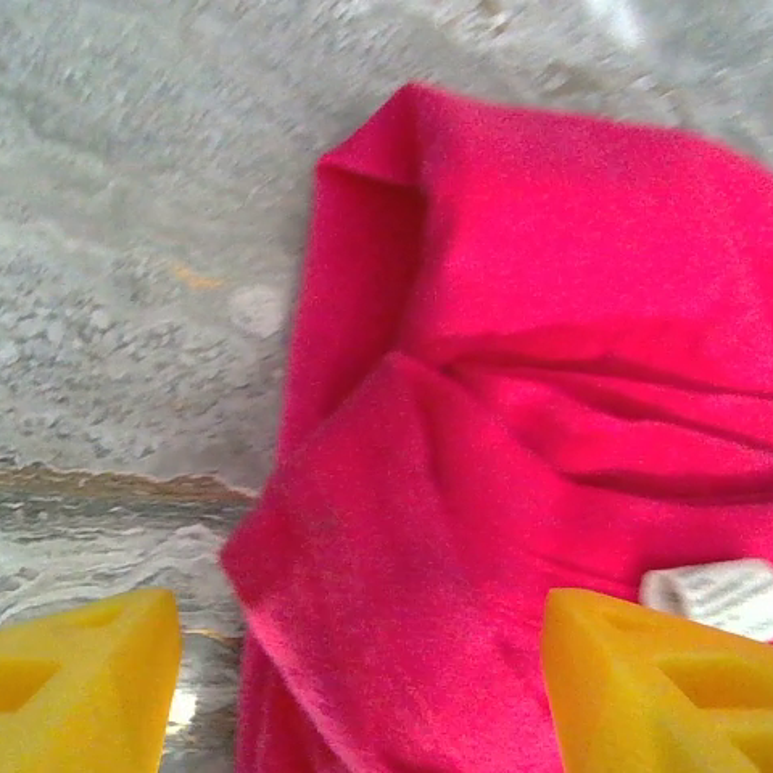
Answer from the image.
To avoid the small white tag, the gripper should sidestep left.
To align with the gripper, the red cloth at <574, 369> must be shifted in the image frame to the left.
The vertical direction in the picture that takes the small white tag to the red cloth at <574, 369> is up.
